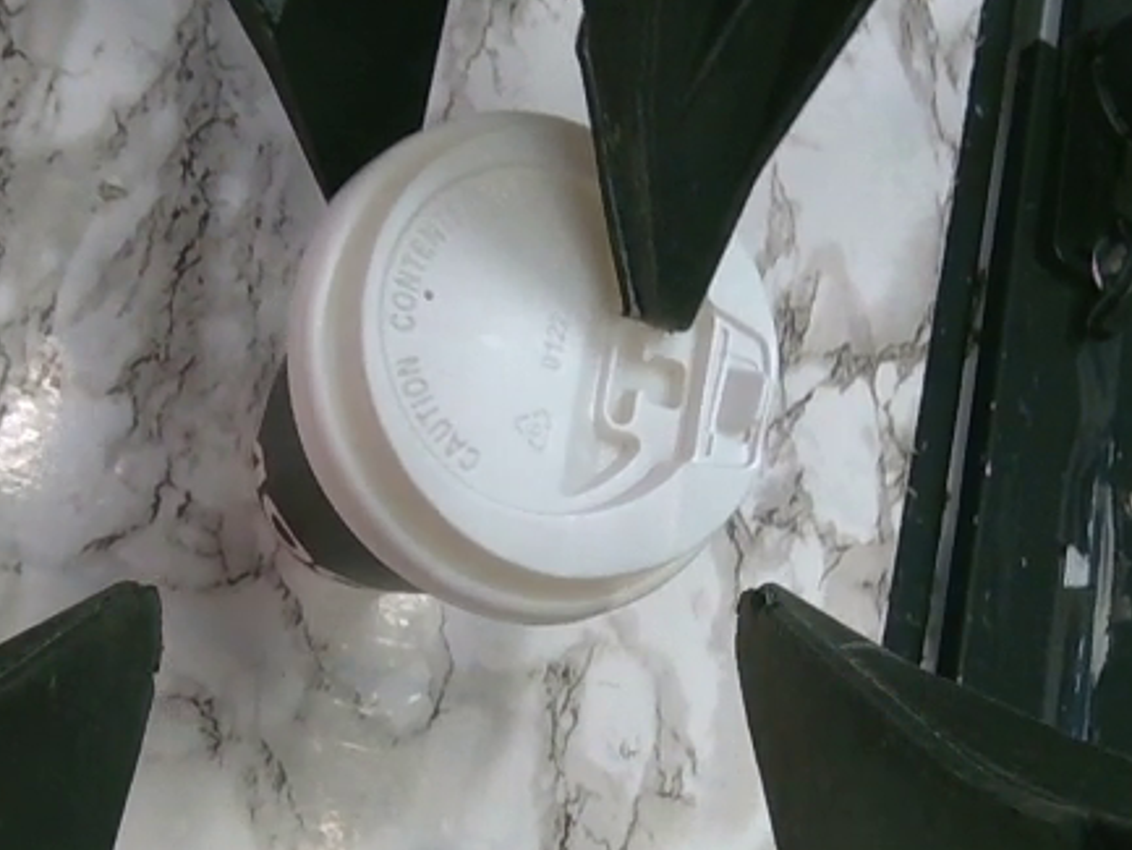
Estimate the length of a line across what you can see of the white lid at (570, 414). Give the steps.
Physical size ≈ 8.2 cm
Edges: (326, 220), (717, 530)
Size in pixels = √((717 − 326)² + (530 − 220)²) = 499 px
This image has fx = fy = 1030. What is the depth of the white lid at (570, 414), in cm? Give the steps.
Depth = focal length × physical size / size in pixels = 1030 × 8.2 / 499 = 16.9 cm
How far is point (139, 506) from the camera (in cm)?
25.4
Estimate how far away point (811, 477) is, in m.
0.346
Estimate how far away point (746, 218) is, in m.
0.355
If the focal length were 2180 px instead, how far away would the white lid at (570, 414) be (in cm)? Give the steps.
Depth = focal length × physical size / size in pixels = 2180 × 8.2 / 499 = 35.8 cm
